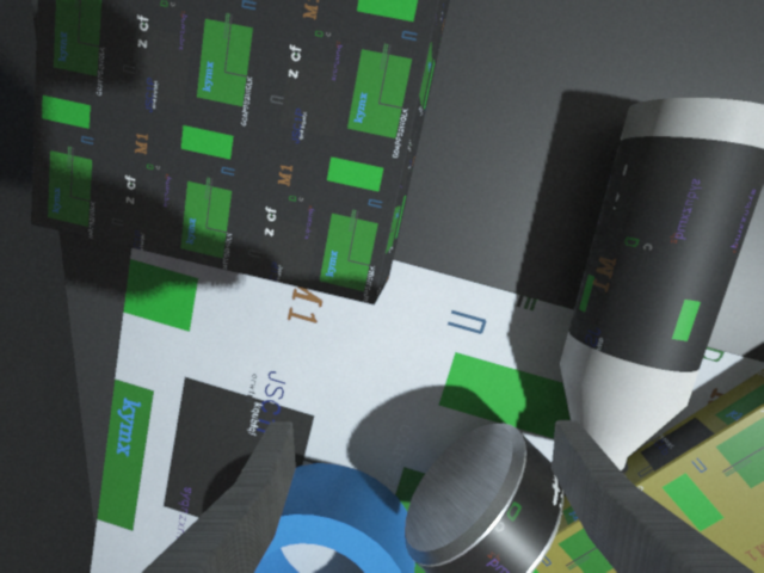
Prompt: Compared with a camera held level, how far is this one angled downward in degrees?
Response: 76

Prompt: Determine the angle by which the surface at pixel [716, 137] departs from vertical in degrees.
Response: 79

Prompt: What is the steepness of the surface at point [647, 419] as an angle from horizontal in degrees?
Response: 26

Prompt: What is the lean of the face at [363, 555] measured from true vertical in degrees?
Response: 90

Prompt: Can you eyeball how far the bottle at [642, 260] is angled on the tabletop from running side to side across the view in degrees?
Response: 81

